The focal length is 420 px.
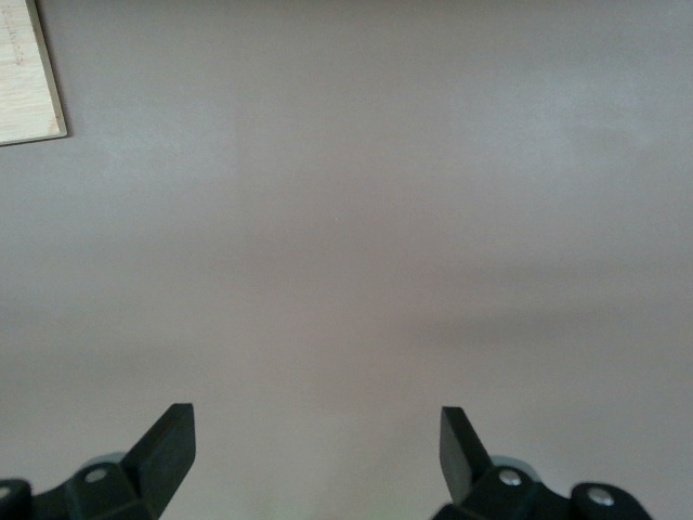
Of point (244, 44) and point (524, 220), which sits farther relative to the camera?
point (524, 220)

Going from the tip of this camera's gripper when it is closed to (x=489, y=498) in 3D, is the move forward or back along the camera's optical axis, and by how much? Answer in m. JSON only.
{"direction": "back", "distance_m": 0.067}

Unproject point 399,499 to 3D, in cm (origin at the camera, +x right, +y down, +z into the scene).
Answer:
(8.0, 38.2, 66.6)

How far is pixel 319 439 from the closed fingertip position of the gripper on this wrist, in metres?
0.53

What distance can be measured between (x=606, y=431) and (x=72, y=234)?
85.2cm

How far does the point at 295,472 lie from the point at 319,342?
0.719 ft

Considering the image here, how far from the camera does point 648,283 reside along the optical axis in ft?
2.01

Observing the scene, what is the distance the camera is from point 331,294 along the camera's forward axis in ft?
1.98

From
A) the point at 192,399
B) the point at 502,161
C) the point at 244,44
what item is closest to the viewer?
the point at 244,44

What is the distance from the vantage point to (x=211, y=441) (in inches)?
25.18

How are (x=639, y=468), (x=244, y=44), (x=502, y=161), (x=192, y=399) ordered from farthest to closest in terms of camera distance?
(x=639, y=468) > (x=192, y=399) > (x=502, y=161) > (x=244, y=44)

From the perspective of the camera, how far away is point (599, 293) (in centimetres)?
61.4

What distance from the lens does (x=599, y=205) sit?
59.1 cm

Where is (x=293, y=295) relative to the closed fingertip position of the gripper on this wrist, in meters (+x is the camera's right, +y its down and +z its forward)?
(-0.068, -0.012, 0.438)

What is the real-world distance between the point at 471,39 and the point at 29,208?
63.9 cm

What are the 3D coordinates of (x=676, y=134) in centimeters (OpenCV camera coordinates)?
(45.4, -17.6, 57.6)

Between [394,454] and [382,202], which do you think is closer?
[382,202]

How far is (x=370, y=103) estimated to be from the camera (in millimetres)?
558

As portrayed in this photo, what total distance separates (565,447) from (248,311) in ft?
1.77

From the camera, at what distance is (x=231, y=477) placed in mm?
652

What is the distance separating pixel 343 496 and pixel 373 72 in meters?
0.64

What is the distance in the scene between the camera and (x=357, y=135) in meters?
0.56

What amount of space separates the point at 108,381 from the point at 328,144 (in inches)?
18.66

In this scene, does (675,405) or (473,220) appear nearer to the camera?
(473,220)

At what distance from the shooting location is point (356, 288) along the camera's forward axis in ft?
1.98

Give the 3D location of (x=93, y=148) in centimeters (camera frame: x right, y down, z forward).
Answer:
(-34.3, -15.2, 55.8)

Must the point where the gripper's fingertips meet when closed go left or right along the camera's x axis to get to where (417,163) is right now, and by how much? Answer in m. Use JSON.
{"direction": "right", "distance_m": 0.104}
